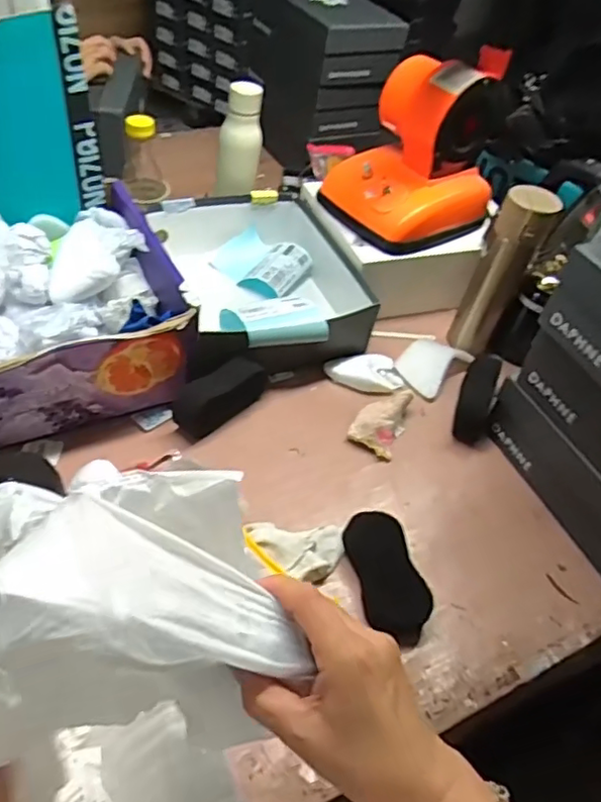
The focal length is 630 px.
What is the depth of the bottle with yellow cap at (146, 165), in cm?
97.4
